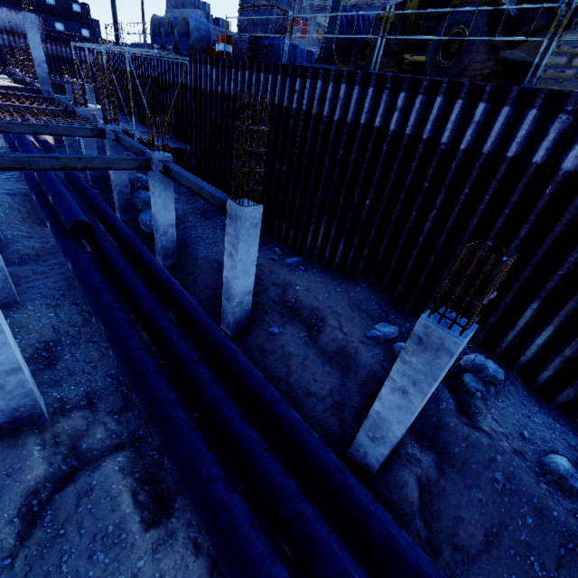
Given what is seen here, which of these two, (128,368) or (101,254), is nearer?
(128,368)

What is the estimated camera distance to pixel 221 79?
12.8 m

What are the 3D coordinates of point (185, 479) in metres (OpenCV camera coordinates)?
(-1.61, 2.96, 4.50)

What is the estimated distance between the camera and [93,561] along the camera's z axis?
449cm

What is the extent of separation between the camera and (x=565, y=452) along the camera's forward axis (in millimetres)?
5977

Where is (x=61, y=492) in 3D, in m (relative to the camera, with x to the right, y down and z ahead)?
(-4.03, 3.62, 5.13)

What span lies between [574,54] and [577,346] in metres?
6.15

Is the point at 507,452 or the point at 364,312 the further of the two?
the point at 364,312

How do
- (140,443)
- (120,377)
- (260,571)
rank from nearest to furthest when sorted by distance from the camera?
(260,571), (140,443), (120,377)

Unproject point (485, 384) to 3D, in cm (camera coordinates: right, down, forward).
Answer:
(457, 222, 673)

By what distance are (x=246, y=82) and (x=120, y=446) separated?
1305cm

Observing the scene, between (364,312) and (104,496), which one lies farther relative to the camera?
(364,312)

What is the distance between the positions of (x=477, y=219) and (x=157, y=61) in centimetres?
1906

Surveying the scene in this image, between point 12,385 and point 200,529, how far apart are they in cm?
429

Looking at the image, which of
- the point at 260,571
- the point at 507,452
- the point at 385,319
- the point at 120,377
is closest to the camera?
the point at 260,571

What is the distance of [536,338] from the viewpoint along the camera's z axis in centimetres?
681

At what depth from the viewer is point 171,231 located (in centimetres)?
1105

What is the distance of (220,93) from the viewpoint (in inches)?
513

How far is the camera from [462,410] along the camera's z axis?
6430mm

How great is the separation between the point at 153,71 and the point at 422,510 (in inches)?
909

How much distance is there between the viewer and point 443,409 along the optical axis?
20.7ft

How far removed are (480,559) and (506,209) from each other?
6.86 meters

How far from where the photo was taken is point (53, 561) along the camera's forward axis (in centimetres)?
442
